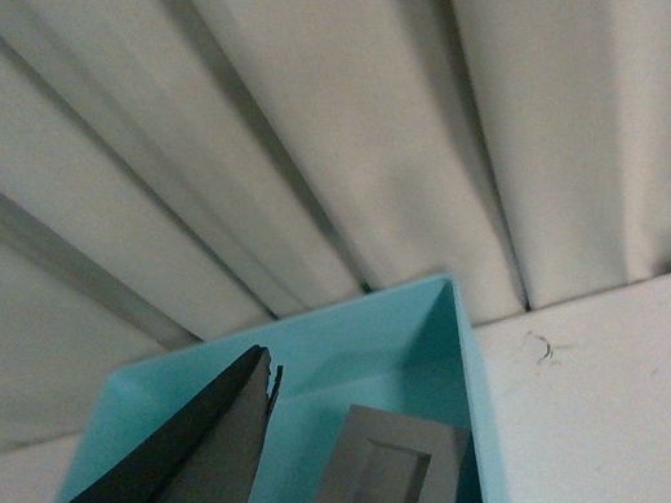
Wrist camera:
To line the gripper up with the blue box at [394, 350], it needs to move 1 inch left.
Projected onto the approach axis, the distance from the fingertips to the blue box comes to 10 inches.
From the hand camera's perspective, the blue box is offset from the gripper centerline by 9 inches down.
